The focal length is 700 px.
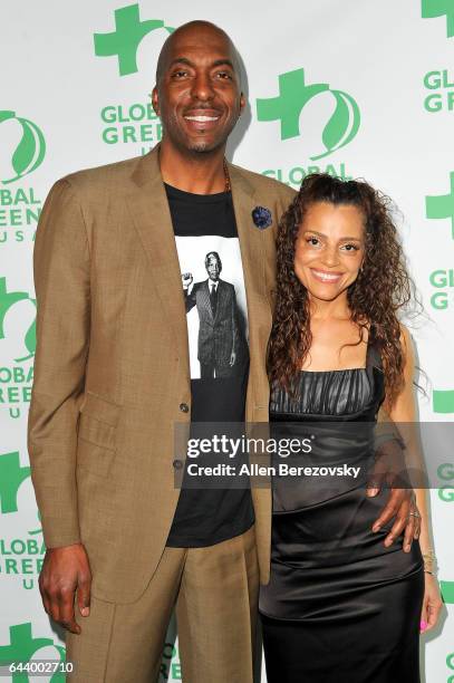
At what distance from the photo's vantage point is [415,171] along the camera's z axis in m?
2.51

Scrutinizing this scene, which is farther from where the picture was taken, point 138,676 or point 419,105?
point 419,105

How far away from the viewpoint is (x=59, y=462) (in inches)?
70.0

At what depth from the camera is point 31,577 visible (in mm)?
2799

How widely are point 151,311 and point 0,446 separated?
1.28 meters

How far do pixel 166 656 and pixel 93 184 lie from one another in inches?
76.4

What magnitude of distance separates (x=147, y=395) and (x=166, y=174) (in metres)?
0.61

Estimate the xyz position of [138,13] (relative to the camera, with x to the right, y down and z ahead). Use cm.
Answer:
(-31, -116, 249)

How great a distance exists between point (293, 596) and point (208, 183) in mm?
1150

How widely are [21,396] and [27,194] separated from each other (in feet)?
2.50

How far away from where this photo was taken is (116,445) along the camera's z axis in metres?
1.79

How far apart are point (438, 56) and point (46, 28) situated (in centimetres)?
139

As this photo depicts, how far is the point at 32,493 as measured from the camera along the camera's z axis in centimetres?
275

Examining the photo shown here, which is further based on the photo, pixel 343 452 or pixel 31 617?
pixel 31 617

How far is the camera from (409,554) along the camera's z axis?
74.6 inches

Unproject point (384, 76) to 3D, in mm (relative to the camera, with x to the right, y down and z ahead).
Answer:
(551, -928, 2467)

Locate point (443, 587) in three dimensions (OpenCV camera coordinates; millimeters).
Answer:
(828, 941, 2693)

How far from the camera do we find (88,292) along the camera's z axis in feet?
5.82

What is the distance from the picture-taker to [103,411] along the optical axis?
180 centimetres

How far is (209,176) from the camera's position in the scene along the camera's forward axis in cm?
193

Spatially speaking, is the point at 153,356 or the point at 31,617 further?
the point at 31,617
